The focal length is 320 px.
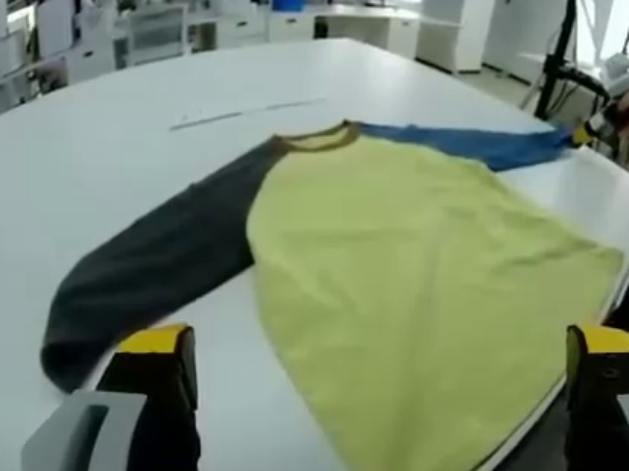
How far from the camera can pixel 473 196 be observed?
1.145 feet

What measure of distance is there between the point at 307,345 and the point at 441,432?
0.111 m

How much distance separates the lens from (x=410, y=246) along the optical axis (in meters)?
0.295

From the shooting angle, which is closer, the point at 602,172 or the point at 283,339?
the point at 283,339

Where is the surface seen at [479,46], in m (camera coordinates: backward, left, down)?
(-3.535, -2.242, -2.657)

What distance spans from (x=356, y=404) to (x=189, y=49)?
2407mm

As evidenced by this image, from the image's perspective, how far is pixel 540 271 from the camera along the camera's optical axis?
0.263 metres

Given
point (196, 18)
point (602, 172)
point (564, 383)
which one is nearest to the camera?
point (564, 383)

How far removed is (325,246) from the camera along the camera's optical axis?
29.4cm

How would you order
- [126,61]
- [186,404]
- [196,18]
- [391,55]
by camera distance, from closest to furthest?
1. [186,404]
2. [391,55]
3. [126,61]
4. [196,18]

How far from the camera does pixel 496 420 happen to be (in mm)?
170

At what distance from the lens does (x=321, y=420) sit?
7.33 inches

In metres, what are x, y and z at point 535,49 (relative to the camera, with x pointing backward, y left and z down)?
(-3.269, -3.112, -2.667)

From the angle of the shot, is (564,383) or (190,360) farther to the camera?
(564,383)

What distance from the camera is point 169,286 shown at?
0.840 feet

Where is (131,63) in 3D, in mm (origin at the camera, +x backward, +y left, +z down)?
(-1758, 1354, -1107)

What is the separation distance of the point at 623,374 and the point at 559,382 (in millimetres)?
181

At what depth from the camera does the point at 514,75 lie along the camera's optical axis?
3744 millimetres

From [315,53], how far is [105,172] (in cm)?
73.2

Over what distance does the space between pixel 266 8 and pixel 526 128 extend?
105.67 inches

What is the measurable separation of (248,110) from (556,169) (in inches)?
21.45

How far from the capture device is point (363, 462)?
16.3 centimetres

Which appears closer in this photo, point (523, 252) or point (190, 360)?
point (190, 360)
